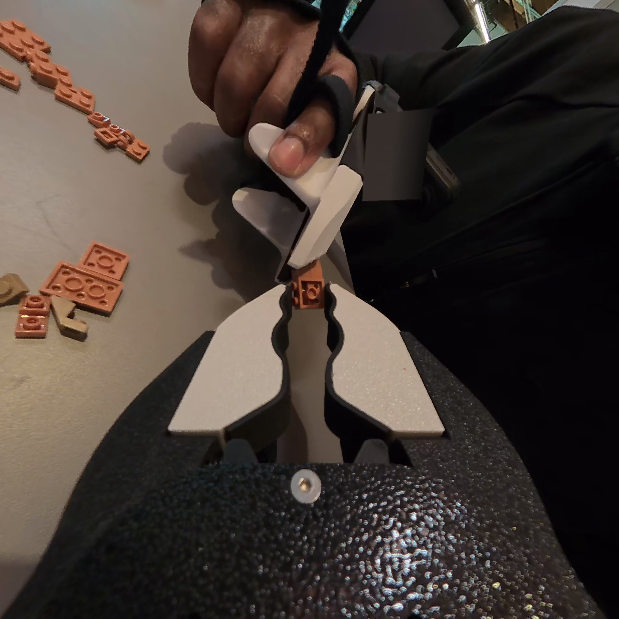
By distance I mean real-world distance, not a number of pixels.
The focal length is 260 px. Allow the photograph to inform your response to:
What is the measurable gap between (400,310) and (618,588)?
21.4 cm

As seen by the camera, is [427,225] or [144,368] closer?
[144,368]

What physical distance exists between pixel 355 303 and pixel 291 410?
92 millimetres

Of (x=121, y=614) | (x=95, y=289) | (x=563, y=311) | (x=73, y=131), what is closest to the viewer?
(x=121, y=614)

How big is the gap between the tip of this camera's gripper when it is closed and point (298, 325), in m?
0.062

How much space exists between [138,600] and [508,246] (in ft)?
0.846

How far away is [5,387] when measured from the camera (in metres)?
0.089

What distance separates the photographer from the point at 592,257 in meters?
0.167

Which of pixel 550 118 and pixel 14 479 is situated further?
pixel 550 118

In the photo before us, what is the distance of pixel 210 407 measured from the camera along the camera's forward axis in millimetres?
68

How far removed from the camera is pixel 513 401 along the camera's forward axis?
0.608 ft

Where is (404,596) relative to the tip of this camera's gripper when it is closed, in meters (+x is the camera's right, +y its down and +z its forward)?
(0.014, 0.052, -0.105)

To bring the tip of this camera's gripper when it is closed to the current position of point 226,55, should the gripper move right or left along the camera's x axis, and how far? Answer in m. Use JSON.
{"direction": "left", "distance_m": 0.042}

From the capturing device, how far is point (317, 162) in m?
0.132

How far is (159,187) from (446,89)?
0.328 meters

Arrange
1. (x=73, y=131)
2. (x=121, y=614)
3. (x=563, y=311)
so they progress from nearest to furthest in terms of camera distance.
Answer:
(x=121, y=614)
(x=73, y=131)
(x=563, y=311)

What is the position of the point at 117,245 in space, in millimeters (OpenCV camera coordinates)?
(-98, -33, 133)

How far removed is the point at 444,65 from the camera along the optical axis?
0.983 ft

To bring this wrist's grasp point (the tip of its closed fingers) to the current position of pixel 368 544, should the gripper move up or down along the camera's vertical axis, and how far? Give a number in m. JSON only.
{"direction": "down", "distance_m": 0.049}

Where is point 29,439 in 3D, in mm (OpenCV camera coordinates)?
(-95, 44, 88)

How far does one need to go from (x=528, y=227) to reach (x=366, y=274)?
5.41 inches

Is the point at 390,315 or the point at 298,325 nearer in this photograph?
the point at 298,325

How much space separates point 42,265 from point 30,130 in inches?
2.97

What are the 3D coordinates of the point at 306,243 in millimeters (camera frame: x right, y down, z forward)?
(-2, -31, 123)

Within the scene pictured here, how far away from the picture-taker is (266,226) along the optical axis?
6.30 inches

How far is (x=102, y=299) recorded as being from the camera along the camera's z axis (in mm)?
117

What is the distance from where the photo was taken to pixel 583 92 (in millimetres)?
197
